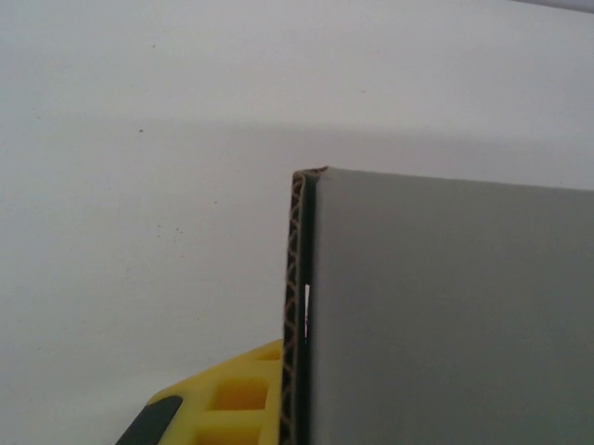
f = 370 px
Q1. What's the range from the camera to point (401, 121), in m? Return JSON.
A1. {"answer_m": 0.286}

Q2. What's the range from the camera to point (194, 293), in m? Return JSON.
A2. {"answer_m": 0.191}

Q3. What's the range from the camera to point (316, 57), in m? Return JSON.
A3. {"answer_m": 0.294}

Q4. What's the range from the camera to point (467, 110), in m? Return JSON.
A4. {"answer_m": 0.313}

